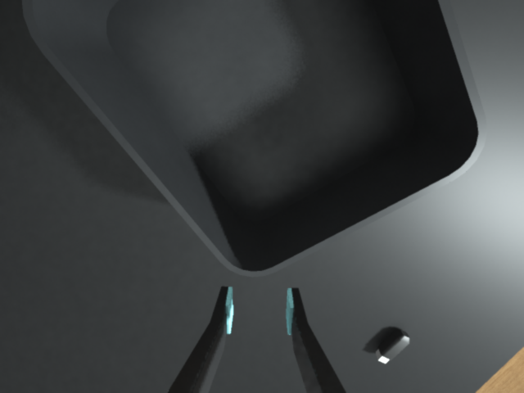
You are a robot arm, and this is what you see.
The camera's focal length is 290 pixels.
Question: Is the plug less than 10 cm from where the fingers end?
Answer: no

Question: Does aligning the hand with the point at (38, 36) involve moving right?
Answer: no

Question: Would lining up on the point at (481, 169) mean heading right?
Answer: yes

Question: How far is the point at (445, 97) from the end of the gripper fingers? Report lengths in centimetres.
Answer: 19.1 cm

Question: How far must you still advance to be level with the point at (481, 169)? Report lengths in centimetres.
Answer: 15.4 cm

